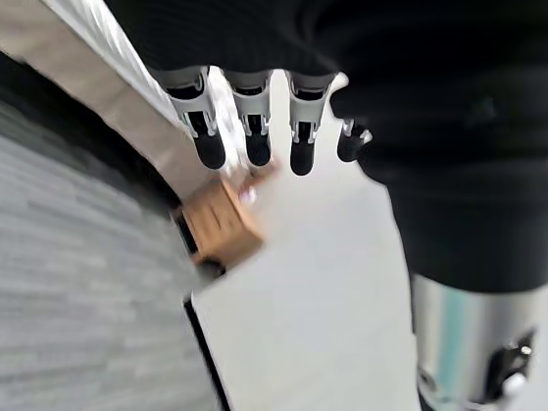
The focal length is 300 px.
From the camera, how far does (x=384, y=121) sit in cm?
6.0

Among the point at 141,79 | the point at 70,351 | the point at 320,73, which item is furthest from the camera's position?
the point at 141,79

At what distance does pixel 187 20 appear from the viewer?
2.94 inches

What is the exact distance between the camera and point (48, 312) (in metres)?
0.750

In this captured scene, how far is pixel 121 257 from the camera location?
3.551 ft

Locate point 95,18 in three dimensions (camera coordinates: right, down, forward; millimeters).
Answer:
(-527, -552, 918)

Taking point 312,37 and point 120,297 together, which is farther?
point 120,297

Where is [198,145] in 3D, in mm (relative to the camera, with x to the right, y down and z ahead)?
(-41, -32, 164)

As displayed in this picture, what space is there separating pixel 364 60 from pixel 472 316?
0.061m

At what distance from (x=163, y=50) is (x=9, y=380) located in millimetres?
829

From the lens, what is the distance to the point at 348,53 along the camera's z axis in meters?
0.059

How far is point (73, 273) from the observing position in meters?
0.869

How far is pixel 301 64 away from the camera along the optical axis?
81 mm

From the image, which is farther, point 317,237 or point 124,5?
point 317,237

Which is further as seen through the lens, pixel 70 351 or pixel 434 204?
pixel 70 351

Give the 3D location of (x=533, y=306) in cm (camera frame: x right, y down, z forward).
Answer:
(5.6, 2.2, 6.2)

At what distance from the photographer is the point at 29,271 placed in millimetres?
762

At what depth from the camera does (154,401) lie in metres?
0.901

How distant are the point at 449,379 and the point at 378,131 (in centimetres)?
6.8

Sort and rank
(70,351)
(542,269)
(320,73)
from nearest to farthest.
1. (542,269)
2. (320,73)
3. (70,351)

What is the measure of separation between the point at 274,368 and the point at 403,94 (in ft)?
4.338

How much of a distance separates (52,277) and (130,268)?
1.023 ft

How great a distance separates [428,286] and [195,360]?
4.402ft
